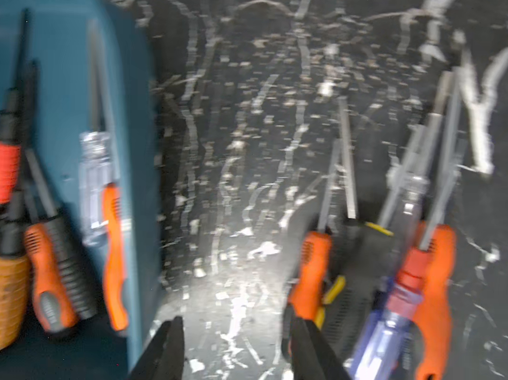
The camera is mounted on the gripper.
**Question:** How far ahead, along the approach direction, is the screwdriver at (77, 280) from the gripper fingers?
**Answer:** About 0.103 m.

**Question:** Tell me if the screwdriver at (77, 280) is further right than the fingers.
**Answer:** No.

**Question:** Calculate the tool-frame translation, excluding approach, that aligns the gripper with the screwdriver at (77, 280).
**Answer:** Left: 0.118 m, down: 0.089 m.

